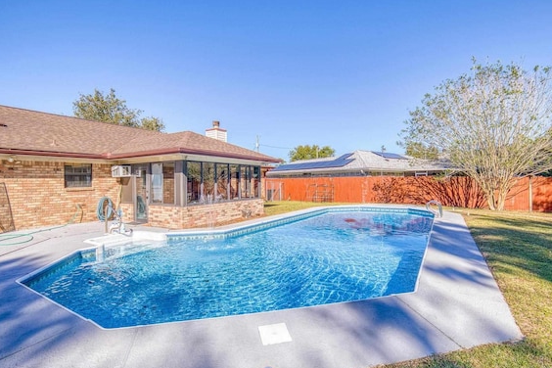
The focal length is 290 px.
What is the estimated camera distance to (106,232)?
9491 millimetres

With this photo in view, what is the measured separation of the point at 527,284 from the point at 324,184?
17.6 meters

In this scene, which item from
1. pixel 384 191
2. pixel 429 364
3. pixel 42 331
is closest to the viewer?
pixel 429 364

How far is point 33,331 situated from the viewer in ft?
11.5

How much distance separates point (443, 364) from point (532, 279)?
3.69 metres

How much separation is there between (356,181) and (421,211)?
5.86m

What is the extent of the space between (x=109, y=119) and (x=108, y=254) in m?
28.3

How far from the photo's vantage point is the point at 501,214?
13739mm

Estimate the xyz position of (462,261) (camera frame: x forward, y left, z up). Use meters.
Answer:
(6.02, -3.90, -1.62)

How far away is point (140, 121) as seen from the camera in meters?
32.5

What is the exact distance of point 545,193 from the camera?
580 inches

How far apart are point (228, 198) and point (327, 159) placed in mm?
20068

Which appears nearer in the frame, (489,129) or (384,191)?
(489,129)

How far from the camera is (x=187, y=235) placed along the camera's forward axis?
9.74 meters

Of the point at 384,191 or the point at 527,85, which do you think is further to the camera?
the point at 384,191

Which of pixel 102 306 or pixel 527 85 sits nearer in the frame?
pixel 102 306

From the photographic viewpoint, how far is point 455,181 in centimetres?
1749

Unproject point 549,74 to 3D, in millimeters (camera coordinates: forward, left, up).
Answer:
(13288, -12879, 5142)

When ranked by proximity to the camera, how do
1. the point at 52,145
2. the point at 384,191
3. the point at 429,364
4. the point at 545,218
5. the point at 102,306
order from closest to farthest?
the point at 429,364
the point at 102,306
the point at 52,145
the point at 545,218
the point at 384,191

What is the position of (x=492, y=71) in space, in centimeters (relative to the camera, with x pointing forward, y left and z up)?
(1396, -1071, 554)

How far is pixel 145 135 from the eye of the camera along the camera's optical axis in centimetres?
1452

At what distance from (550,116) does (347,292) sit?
1525 cm

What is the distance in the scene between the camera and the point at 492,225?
1059 centimetres
